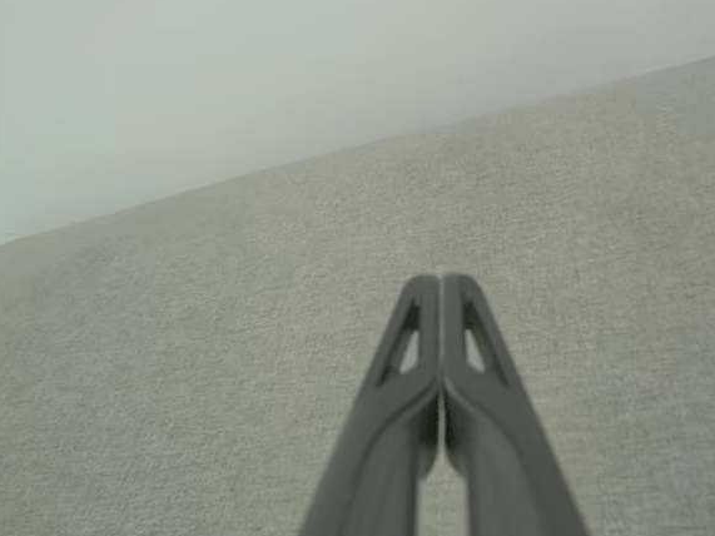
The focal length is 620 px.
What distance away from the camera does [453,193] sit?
0.38 metres

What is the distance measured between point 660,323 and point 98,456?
0.27m

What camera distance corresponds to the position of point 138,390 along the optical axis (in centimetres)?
34.3

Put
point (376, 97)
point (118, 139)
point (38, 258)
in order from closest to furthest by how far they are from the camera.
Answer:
point (38, 258), point (376, 97), point (118, 139)

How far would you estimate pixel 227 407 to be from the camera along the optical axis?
30.6 cm

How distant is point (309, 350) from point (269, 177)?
0.26 meters

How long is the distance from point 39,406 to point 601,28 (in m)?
0.57

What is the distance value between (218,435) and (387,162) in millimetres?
247

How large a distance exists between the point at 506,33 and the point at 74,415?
0.51 meters

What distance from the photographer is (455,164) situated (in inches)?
16.30

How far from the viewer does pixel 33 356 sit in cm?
41.9

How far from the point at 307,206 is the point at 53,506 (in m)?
0.24

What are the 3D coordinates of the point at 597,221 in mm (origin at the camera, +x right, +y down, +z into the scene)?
(124, -25, 304)

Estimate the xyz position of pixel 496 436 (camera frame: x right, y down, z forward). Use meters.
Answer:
(0.016, 0.019, 0.069)

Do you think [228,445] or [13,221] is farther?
[13,221]

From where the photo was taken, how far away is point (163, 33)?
690 millimetres

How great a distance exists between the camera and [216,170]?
785mm

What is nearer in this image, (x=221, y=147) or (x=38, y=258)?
(x=38, y=258)

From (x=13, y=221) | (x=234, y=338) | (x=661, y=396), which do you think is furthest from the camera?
(x=13, y=221)

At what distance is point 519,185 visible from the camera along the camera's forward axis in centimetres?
35.6

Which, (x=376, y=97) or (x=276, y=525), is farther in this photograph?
(x=376, y=97)

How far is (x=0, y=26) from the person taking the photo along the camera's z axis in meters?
0.73

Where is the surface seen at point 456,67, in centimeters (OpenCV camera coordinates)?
(10.6, -21.6, 64.1)
